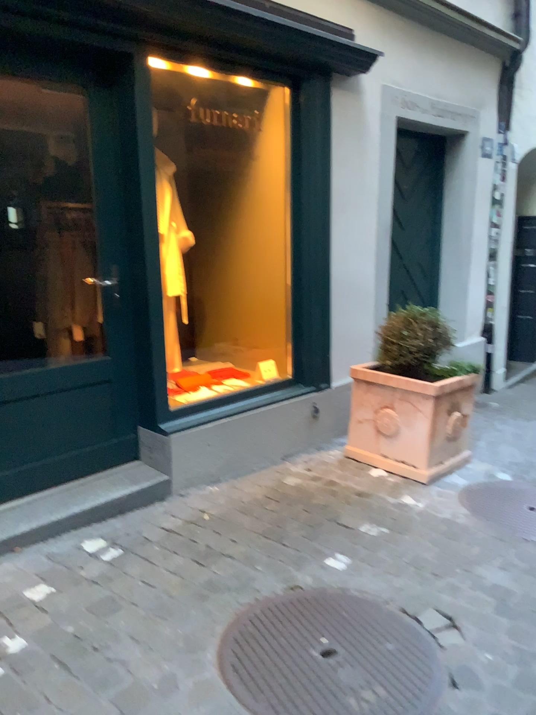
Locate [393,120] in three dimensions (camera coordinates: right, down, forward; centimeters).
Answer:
(85, -155, 398)

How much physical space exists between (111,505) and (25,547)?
0.41 meters

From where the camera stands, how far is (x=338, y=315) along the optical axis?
370cm

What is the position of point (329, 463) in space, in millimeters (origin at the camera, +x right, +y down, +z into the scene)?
(370, 674, 3492)

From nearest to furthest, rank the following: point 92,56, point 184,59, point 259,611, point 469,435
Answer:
point 259,611 → point 92,56 → point 184,59 → point 469,435

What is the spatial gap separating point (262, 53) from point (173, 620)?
2.62m

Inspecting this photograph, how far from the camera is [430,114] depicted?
13.8 ft

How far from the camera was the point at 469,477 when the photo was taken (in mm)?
3357

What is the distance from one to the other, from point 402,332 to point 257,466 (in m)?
1.12

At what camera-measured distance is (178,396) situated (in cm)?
321

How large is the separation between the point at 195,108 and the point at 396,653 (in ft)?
8.12

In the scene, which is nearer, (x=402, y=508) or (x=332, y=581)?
(x=332, y=581)

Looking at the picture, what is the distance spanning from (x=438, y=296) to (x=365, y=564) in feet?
10.0

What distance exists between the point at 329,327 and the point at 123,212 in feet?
4.67

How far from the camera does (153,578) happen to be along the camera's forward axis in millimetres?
2248

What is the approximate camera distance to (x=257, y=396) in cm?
336

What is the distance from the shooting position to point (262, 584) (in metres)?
2.24

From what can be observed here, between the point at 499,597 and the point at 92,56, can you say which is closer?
the point at 499,597

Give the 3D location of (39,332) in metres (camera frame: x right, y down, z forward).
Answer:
(-1.60, -0.12, 4.16)

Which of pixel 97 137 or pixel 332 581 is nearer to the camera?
pixel 332 581

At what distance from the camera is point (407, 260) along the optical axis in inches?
185

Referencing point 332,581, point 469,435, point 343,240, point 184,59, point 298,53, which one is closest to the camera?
point 332,581

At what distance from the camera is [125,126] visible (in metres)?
2.80
